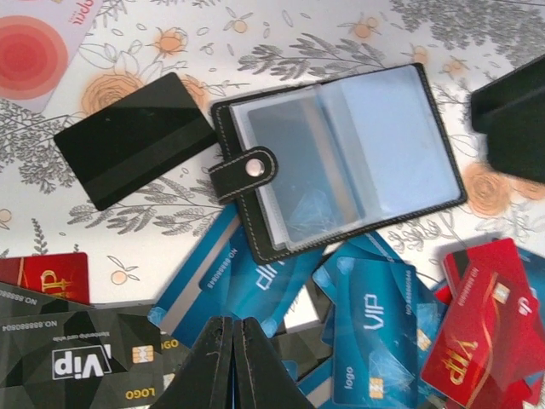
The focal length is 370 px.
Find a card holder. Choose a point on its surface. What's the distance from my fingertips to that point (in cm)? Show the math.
Where the fingertips would meet: pixel (235, 336), depth ≈ 9.5 cm
Card holder: pixel (338, 168), depth ≈ 23.1 cm
Forward = object depth - fingertip depth = 23.1 - 9.5 = 13.6 cm
Right of the fingertips ≈ 6.7 cm
Down from the fingertips ≈ -5.6 cm
Total distance = sqrt(forward^2 + right^2 + down^2) = sqrt(13.6^2 + 6.7^2 + (-5.6)^2) = 16.2 cm
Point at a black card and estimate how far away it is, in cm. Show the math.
Pixel: (150, 131)
Edge pixels: (75, 175), (194, 103)
Size in pixels = sqrt((194 - 75)^2 + (175 - 103)^2) = 139 px
Real size ≈ 8.4 cm
Depth = focal length * real size / size in pixels = 370 * 8.4 / 139 = 22.4 cm
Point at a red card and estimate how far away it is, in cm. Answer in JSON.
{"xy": [52, 274], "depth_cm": 20.6}
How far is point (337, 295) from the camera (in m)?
0.226
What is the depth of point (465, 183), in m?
0.257
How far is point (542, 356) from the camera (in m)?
0.236
